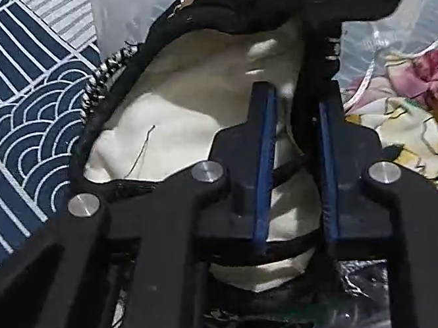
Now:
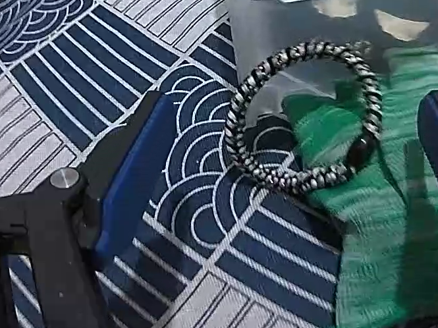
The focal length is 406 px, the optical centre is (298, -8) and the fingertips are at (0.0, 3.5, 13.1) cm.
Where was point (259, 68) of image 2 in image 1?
[112, 56]
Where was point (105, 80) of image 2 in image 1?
[5, 66]
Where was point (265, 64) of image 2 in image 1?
[117, 54]
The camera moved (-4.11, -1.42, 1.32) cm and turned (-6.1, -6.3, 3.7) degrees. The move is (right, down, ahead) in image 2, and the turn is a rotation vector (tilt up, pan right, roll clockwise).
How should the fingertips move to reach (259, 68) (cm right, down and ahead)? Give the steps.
Same point in image 1: (112, 56)
Lens distortion: too large to triangulate
Depth: about 14.3 cm
Right of the camera = (x - centre x) * depth / focal length = (259 - 298) * 14.3 / 406 = -1.4 cm
Down from the camera = (y - centre y) * depth / focal length = (68 - (-8)) * 14.3 / 406 = 2.7 cm
From the fingertips = (right, down, depth) - fingertips = (-1.4, 2.7, 14.3) - (0.0, 3.5, 13.1) = (-1.4, -0.8, 1.2) cm
Between the fingers? maybe
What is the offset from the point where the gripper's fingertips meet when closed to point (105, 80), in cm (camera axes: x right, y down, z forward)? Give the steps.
Same point in image 1: (5, 66)
Lens distortion: too large to triangulate
Depth: about 18.5 cm
Right of the camera: about -9.7 cm
Down from the camera: about 4.4 cm
From the fingertips = (right, down, depth) - fingertips = (-9.7, 4.4, 18.5) - (0.0, 3.5, 13.1) = (-9.7, 0.9, 5.4) cm
Between the fingers? no
